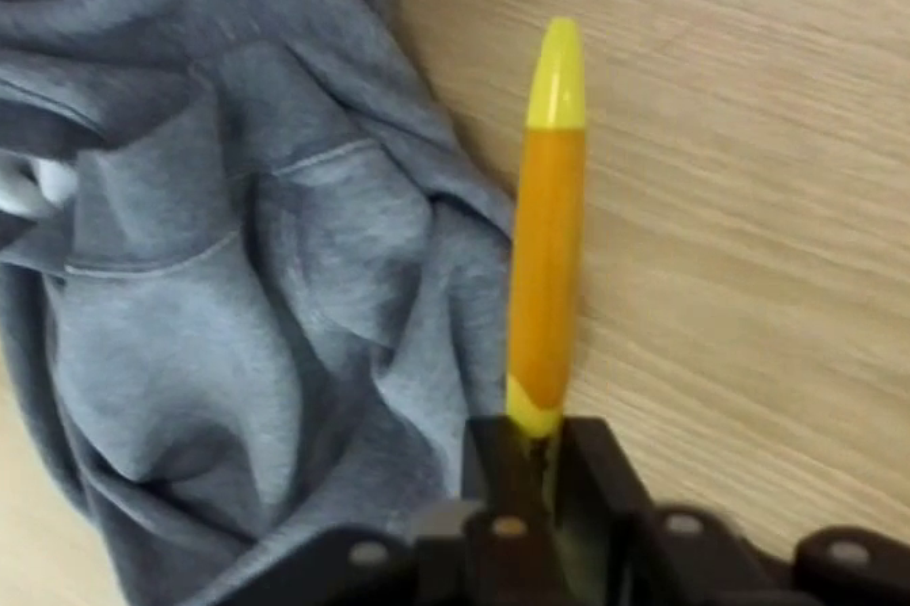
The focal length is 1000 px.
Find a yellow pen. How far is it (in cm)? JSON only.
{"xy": [554, 163], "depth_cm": 15.7}
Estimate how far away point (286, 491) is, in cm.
42.0
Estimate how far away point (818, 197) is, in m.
0.334
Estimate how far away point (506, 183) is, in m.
0.383
